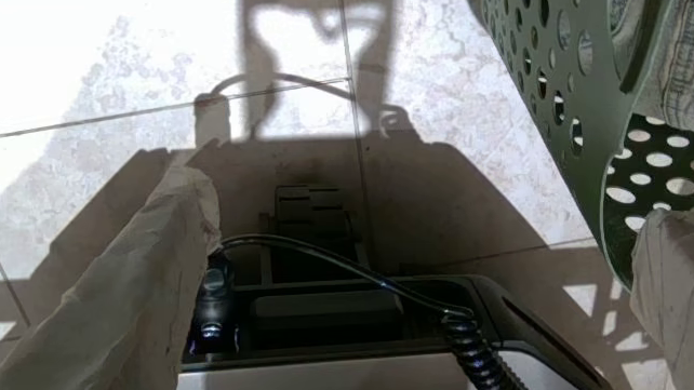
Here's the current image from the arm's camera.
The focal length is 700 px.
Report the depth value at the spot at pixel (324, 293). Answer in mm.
461mm
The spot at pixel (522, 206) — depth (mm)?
727mm
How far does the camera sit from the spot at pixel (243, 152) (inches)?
25.7in
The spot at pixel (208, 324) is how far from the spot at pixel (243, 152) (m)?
0.246m
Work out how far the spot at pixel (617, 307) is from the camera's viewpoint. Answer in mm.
782mm
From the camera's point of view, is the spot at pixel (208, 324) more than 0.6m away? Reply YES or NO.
NO
